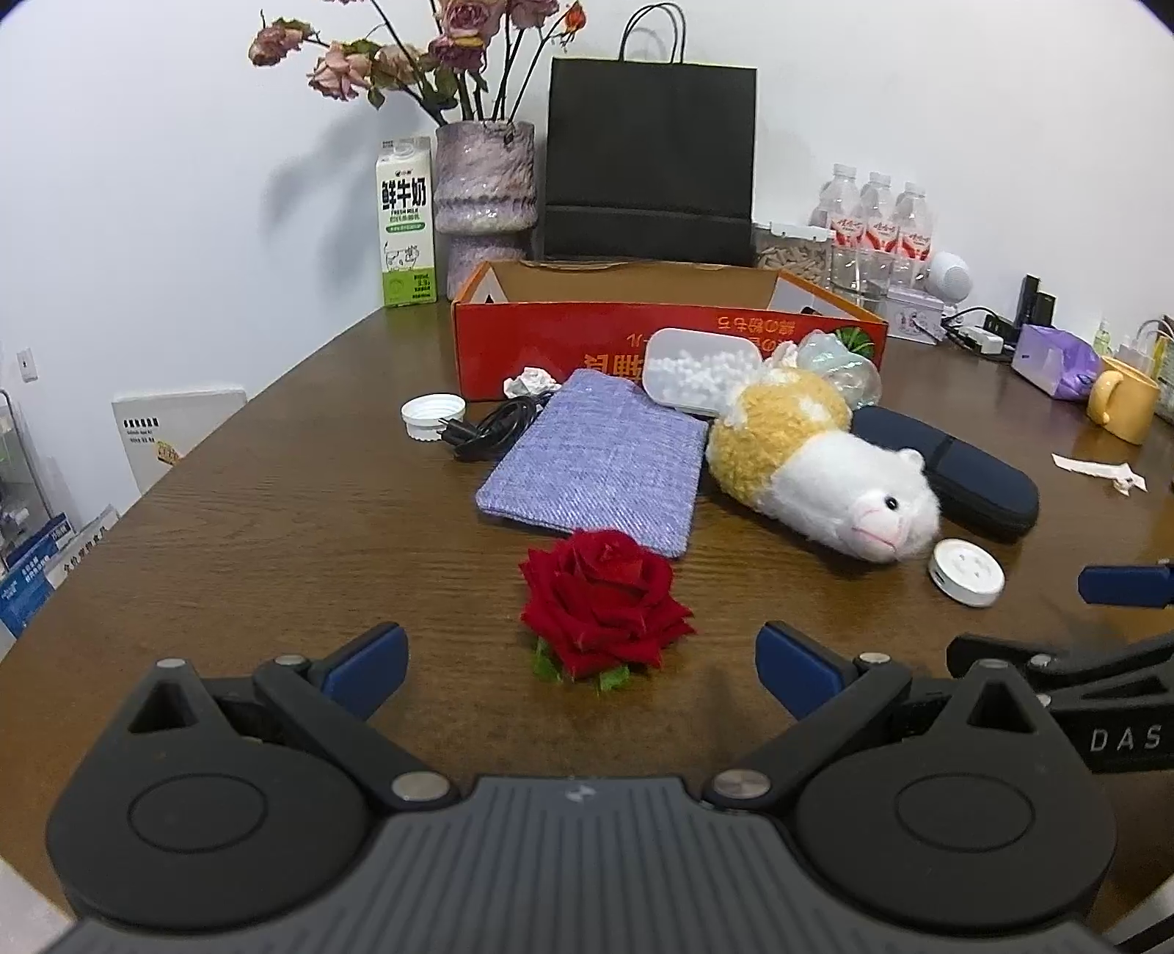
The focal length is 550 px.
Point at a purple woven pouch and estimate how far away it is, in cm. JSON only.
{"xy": [599, 458], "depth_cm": 26.7}
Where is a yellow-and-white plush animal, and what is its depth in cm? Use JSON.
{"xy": [821, 461], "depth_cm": 22.6}
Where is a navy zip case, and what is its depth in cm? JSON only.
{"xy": [954, 470], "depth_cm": 26.2}
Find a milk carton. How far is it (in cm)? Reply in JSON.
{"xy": [406, 223], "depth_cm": 62.9}
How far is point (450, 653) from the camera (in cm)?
18.9
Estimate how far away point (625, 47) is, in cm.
57.0
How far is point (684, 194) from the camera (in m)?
0.587
